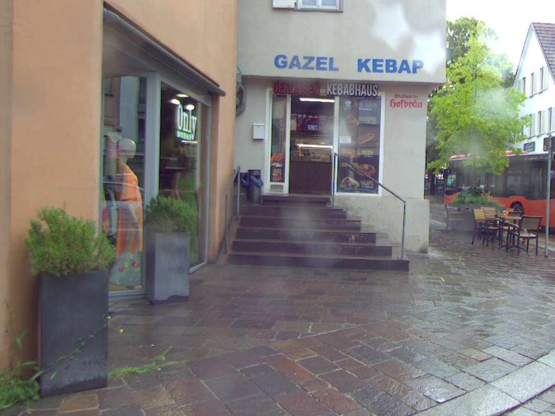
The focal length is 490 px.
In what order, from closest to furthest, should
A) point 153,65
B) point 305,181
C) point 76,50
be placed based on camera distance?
point 76,50, point 153,65, point 305,181

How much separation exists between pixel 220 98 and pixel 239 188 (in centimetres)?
231

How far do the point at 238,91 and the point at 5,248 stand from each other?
24.6ft

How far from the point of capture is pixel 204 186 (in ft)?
27.6

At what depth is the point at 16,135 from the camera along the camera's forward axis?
3695mm

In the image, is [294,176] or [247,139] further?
[294,176]

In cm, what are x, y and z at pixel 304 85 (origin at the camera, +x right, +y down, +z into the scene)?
(59, -247, 1033)

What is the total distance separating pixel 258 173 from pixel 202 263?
2.83 meters

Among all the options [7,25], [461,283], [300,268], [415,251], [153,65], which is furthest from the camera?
[415,251]

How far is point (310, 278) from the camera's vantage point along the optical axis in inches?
328

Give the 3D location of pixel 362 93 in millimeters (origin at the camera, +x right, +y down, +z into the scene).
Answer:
(1788, -2331, 10187)

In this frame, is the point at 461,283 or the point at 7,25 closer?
the point at 7,25

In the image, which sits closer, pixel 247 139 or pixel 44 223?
pixel 44 223

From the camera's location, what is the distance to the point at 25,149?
149 inches

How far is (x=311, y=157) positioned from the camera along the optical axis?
642 inches

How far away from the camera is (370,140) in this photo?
10.2 metres

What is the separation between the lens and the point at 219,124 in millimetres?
8614

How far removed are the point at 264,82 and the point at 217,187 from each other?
9.75 feet

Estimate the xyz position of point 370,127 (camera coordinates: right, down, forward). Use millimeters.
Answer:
(1968, -1634, 10183)

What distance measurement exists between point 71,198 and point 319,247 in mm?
4797

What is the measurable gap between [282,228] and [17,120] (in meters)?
5.54

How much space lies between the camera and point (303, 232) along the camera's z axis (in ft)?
28.8

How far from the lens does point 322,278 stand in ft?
27.5
